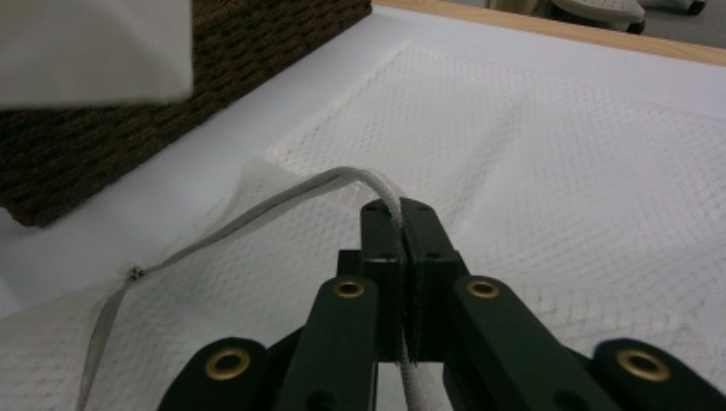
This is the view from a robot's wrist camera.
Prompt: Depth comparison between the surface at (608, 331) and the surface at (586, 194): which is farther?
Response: the surface at (586, 194)

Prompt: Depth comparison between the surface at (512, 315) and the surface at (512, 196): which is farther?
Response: the surface at (512, 196)

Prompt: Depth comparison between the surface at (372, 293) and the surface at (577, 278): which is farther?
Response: the surface at (577, 278)

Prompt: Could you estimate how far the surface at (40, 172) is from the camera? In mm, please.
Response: 225mm

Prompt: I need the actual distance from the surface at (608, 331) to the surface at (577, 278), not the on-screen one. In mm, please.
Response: 27mm

